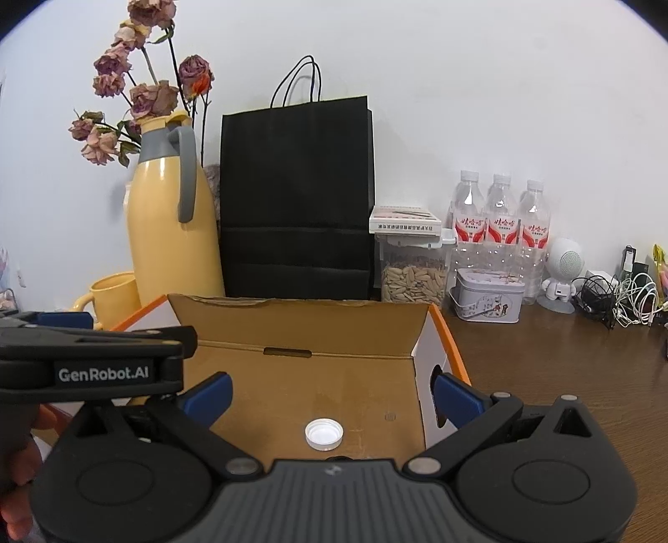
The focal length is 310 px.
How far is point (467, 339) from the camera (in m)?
0.400
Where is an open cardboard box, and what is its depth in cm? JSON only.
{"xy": [317, 376], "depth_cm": 32.8}
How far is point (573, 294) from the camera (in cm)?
47.3
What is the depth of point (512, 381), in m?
0.303
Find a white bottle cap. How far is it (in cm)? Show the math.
Pixel: (324, 435)
Opposite edges: (304, 435), (343, 435)
Span in the image = 343 − 304 = 39 px
Physical span ≈ 3.1 cm
Distance = focal length × physical span ÷ span in the image = 310 × 3.1 ÷ 39 = 24.6 cm
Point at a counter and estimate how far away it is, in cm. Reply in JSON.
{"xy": [564, 376], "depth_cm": 29.7}
